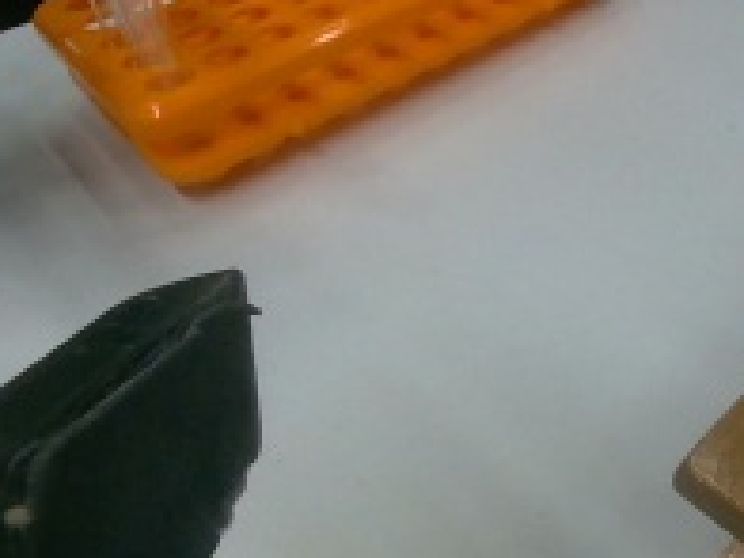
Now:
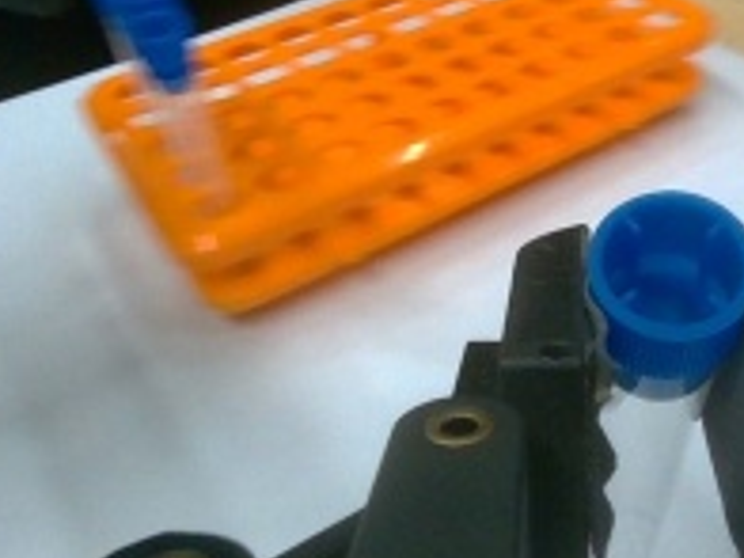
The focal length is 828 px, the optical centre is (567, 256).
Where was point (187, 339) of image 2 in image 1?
[151, 217]
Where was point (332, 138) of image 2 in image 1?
[268, 23]
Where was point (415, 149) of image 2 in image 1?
[342, 27]
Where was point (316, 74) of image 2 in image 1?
out of view
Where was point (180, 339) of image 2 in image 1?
[144, 218]
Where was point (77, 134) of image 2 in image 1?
[31, 68]
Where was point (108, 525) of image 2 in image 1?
hidden
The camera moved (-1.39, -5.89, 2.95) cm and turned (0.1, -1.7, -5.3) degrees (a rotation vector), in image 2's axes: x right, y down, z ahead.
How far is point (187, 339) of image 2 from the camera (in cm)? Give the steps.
Same point in image 1: (151, 217)
Lens distortion: small
Without the rotation = (151, 217) rotated by (-0.1, 1.7, 5.3) degrees = (187, 182)
Shift in y = 182 - 339 = -157 px
Pixels from centre = 182 - 256 = -74 px
Depth = (focal length * move down - pixels from centre * move ahead) / shift = (828 * (-5.89) - (-74) * 2.95) / (-157) = (-4876.92 - (-218.3)) / (-157) = -4658.62 / (-157) = 29.7 cm
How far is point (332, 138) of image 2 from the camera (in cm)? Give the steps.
Same point in image 1: (268, 23)
Lens distortion: small
Without the rotation = (268, 23) rotated by (-0.1, 1.7, 5.3) degrees = (318, 2)
Shift in y = 2 - 138 = -136 px
Pixels from centre = 2 - 256 = -254 px
Depth = (focal length * move down - pixels from centre * move ahead) / shift = (828 * (-5.89) - (-254) * 2.95) / (-136) = (-4876.92 - (-749.3)) / (-136) = -4127.62 / (-136) = 30.4 cm
